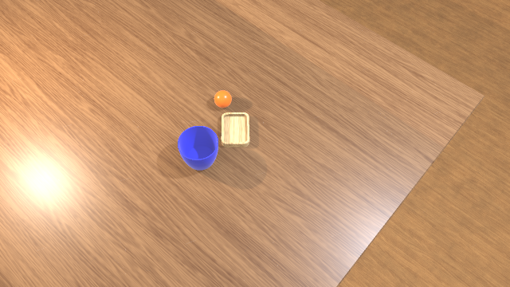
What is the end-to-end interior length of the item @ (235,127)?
Around 7.4 cm.

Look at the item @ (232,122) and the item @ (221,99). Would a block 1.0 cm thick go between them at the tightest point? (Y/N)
Y.

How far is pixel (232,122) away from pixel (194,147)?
Around 10.2 cm.

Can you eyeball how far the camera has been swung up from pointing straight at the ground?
Around 32°.

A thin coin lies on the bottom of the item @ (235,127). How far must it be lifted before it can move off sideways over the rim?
Around 0.9 cm.

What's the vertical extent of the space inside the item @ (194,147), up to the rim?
Around 5.9 cm.

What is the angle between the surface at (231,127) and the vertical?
Around 90°.

